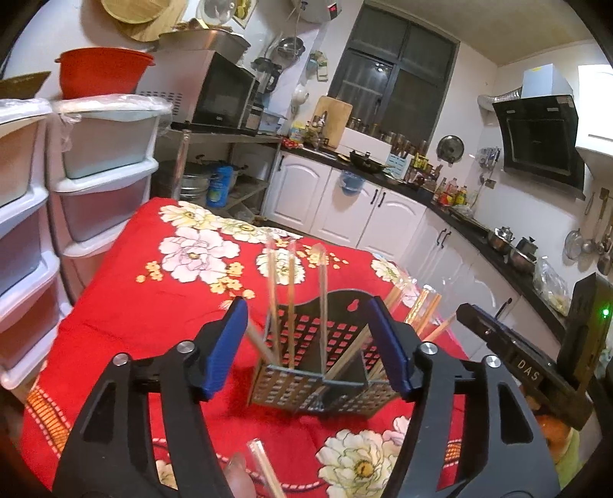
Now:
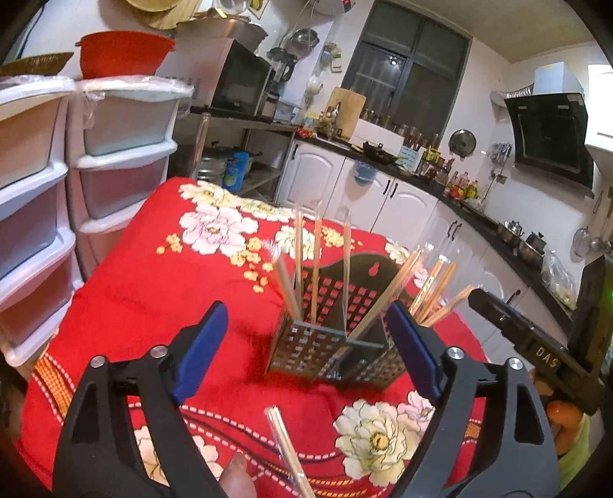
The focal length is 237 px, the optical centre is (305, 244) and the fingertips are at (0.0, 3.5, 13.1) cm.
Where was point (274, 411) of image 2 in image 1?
[256, 444]
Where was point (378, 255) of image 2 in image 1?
[358, 290]
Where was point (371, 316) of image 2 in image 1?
[352, 350]
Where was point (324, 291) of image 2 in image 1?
[302, 328]
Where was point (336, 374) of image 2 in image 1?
[318, 406]
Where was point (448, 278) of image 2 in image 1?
[434, 307]
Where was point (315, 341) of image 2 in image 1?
[293, 381]
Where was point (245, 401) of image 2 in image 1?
[227, 435]
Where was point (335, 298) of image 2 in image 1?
[314, 334]
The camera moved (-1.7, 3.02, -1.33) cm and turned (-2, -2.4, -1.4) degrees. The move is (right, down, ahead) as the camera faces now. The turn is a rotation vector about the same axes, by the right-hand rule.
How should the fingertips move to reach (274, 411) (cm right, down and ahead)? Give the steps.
In image 1: (256, 444)
Lens distortion: too large to triangulate
Estimated depth ≈ 20.7 cm
Right of the camera ≈ -3.4 cm
Down from the camera ≈ 18.0 cm
Offset = (right, down, depth) − fingertips = (-3.4, 18.0, 20.7) − (0.0, 3.5, 13.1) = (-3.4, 14.5, 7.6) cm
Would closing now pinch that exact spot? no
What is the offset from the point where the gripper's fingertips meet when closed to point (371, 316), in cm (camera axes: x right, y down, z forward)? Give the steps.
In image 1: (352, 350)
Lens distortion: too large to triangulate
Estimated depth ≈ 26.1 cm
Right of the camera ≈ 7.6 cm
Down from the camera ≈ 8.4 cm
Offset = (right, down, depth) − fingertips = (7.6, 8.4, 26.1) − (0.0, 3.5, 13.1) = (7.6, 4.9, 13.0) cm
Would closing now pinch that exact spot? no
